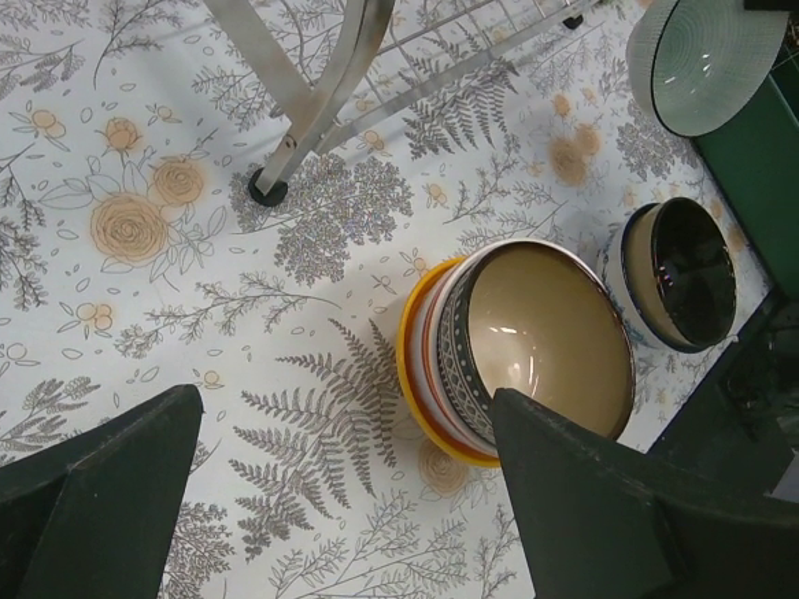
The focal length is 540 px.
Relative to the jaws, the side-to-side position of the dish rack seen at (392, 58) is 3.1 centimeters to the right.
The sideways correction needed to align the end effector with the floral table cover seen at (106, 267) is 12.8 centimeters to the left.
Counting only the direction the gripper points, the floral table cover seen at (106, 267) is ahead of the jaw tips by 12.5 centimeters.
